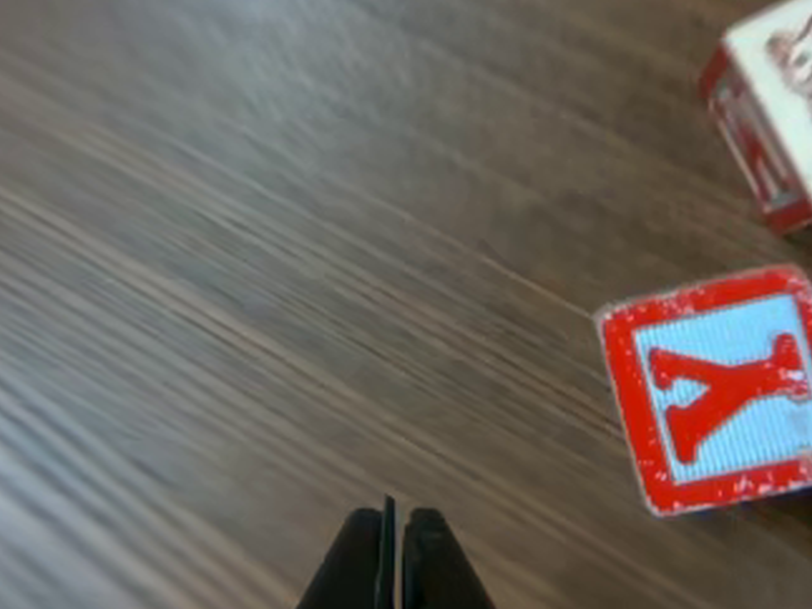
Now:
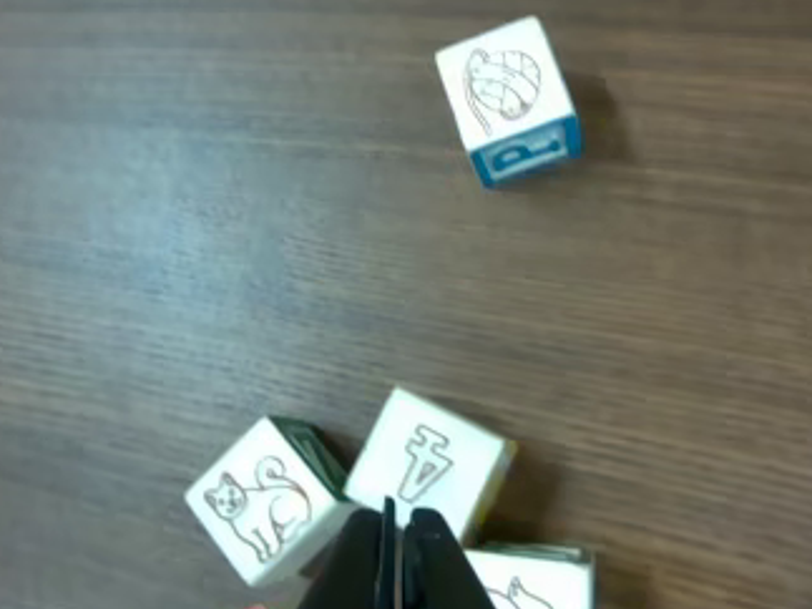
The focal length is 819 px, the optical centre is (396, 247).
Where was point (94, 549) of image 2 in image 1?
[434, 117]
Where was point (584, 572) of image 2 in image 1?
out of view
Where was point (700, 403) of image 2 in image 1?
out of view
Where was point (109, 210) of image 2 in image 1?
out of view
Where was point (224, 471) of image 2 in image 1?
out of view
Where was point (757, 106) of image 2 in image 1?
out of view
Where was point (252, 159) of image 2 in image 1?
out of view
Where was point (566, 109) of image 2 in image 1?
out of view
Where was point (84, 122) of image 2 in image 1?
out of view
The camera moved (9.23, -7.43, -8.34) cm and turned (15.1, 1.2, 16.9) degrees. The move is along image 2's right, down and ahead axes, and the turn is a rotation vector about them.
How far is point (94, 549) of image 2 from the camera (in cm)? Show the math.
Same point in image 1: (434, 117)
Lens distortion: small
Without the rotation = (434, 117) rotated by (-15.1, -1.2, -16.9) degrees = (409, 328)
Parallax in x = 409 - 94 = 315 px
Pixels from centre = 409 - 396 = 13 px
Depth = (focal length * move right - pixels from centre * move ahead) / parallax = (819 * 9.23 - 13 * (-8.34)) / 315 = (7559.37 - (-108.42)) / 315 = 7667.79 / 315 = 24.3 cm
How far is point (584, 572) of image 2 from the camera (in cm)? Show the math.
Same point in image 1: out of view, so can't triangulate
Depth by eye: about 18.0 cm
